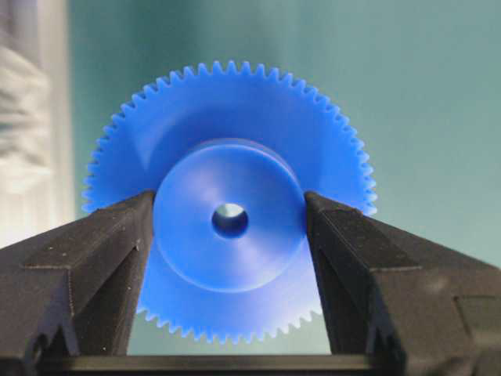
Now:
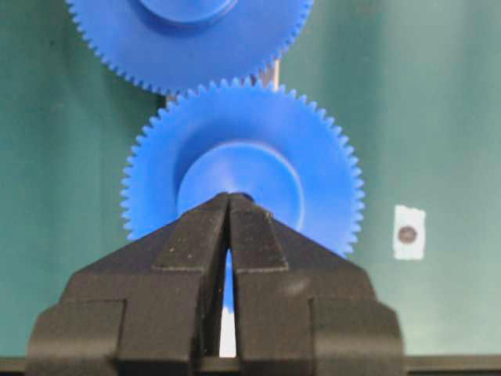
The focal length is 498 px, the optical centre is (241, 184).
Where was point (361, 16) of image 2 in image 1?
out of view
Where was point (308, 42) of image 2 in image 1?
out of view
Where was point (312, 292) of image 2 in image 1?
on the gripper
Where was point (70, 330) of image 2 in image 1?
on the gripper
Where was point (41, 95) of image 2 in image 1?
out of view
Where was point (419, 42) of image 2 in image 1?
out of view
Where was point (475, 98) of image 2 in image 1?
[308, 35]
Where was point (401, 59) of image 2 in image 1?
out of view
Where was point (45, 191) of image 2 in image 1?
out of view
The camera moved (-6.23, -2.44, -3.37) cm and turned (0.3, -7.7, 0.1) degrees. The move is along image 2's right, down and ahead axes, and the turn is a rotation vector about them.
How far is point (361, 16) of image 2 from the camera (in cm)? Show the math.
In image 1: out of view, so can't triangulate
Depth by eye ~ 27.4 cm
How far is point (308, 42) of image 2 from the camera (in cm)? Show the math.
In image 1: out of view, so can't triangulate
Depth by eye ~ 27.4 cm
